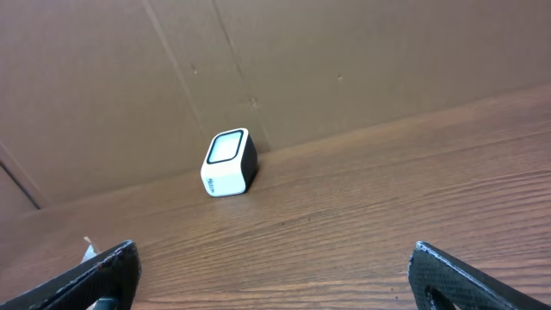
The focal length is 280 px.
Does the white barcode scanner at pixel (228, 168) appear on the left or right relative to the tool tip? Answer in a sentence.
To line up with the white barcode scanner at pixel (228, 168), the gripper must shift left.

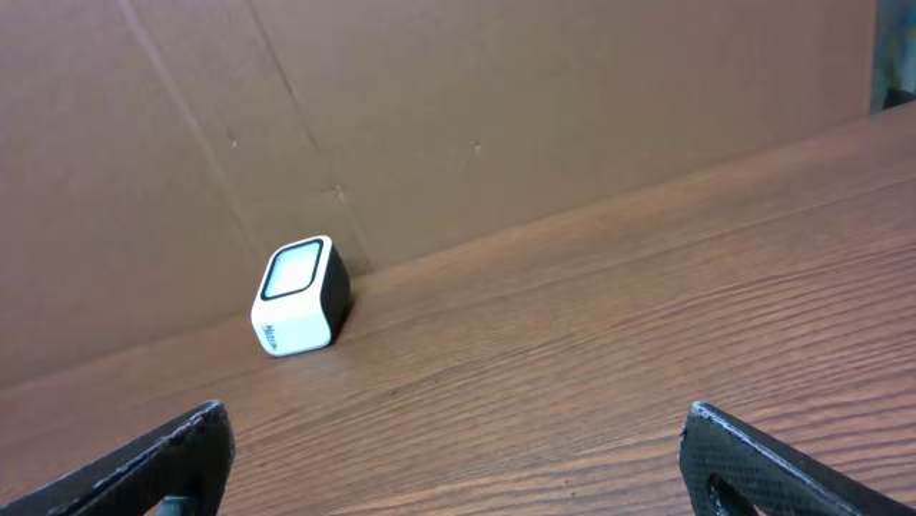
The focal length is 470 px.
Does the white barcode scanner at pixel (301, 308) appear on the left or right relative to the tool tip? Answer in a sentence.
To line up with the white barcode scanner at pixel (301, 308), the gripper must shift left.

